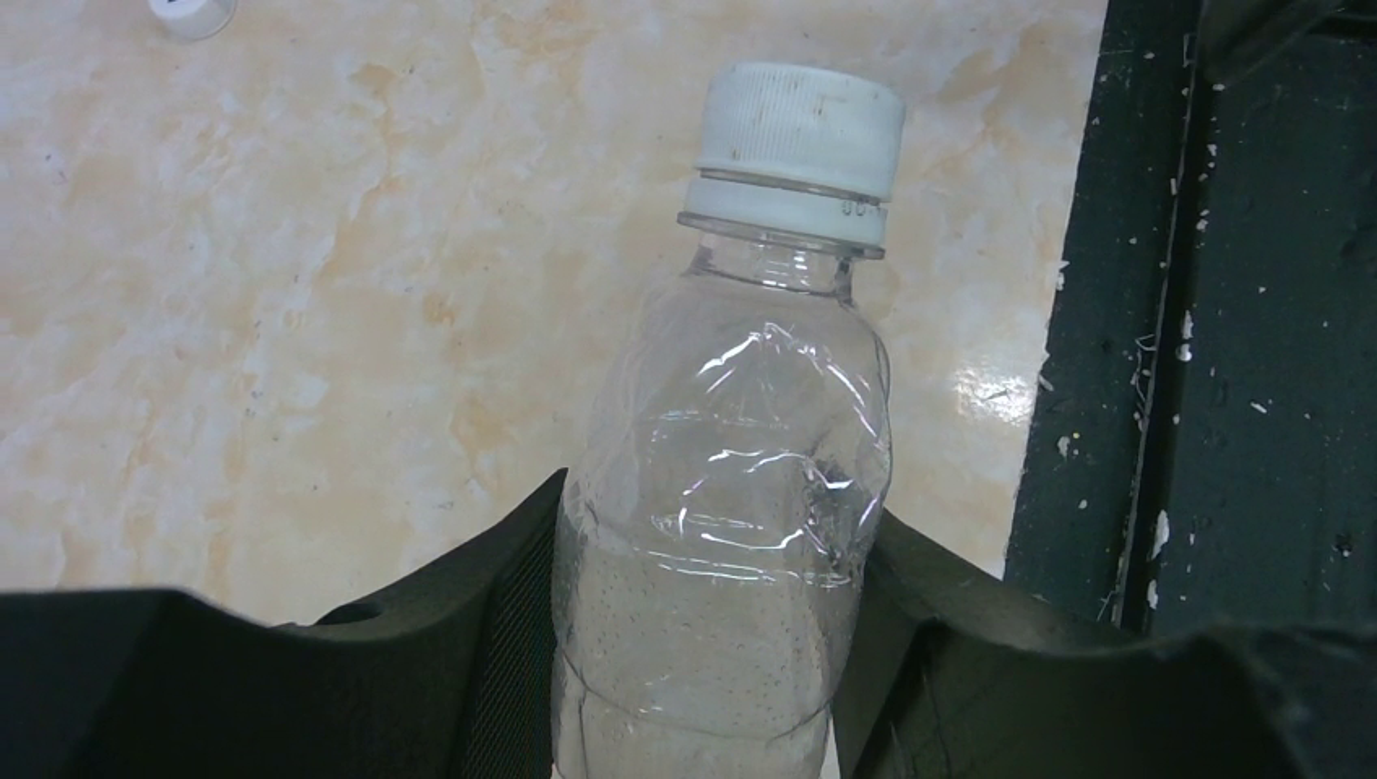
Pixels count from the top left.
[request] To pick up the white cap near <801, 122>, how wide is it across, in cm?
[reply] I'd put it at 2.8 centimetres.
